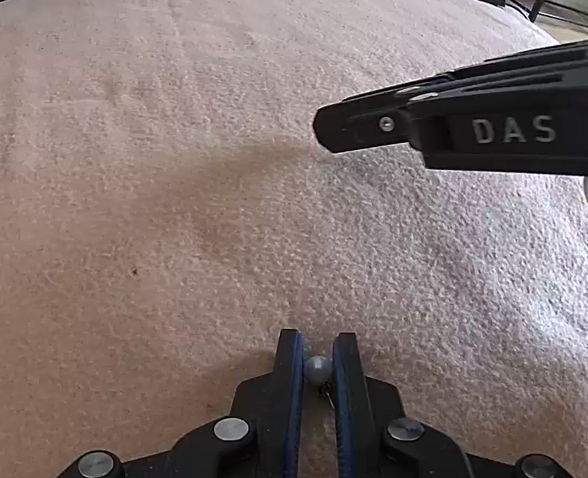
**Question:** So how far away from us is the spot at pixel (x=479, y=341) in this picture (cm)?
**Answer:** roughly 13.7 cm

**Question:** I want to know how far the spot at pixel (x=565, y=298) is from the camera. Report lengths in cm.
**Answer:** roughly 15.6 cm

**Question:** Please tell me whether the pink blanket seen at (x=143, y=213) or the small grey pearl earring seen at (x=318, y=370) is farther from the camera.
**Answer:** the pink blanket

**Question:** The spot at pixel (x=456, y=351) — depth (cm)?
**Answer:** roughly 13.4 cm

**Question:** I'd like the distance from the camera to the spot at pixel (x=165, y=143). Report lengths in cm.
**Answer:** roughly 17.4 cm

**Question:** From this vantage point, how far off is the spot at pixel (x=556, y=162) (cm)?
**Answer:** roughly 7.2 cm

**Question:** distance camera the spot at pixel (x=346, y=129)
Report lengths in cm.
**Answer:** roughly 15.6 cm

